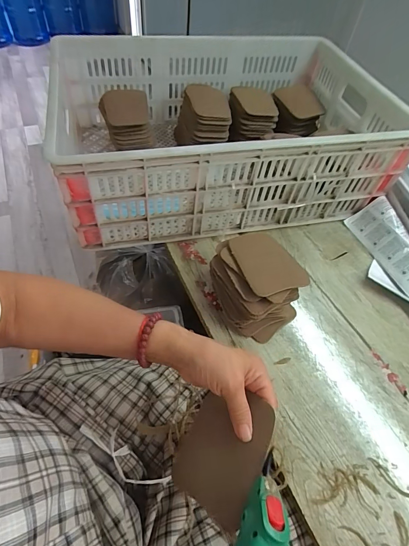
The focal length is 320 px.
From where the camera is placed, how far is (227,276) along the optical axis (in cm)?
45.1

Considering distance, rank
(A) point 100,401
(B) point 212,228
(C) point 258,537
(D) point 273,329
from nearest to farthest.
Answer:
(C) point 258,537
(A) point 100,401
(D) point 273,329
(B) point 212,228

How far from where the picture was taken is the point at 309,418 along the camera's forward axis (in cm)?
42.0

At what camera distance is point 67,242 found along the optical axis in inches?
49.03

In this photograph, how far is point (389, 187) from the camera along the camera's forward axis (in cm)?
63.2

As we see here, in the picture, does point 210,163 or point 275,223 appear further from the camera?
point 275,223

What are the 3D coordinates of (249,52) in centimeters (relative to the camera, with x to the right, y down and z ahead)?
(10.3, -51.4, 75.2)

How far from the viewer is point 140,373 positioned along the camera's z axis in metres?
0.462

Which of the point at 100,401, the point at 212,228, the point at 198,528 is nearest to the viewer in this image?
the point at 198,528

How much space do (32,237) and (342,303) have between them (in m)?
1.252

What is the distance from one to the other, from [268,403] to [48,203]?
1.497 metres

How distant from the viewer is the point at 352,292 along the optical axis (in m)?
0.556

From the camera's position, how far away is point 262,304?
42.5 cm

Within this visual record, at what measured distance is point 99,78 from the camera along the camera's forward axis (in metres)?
0.711

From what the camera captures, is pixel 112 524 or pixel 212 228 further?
pixel 212 228

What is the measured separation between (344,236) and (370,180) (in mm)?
111

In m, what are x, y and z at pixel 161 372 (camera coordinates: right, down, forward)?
(-0.064, 0.147, 0.462)

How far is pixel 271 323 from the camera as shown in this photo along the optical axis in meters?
0.486

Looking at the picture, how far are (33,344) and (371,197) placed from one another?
2.094ft

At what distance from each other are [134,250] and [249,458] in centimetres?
73.6

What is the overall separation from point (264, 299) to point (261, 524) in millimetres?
244

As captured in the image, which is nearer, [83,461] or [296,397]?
[83,461]

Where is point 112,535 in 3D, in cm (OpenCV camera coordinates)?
(-8.7, 24.7, 29.1)
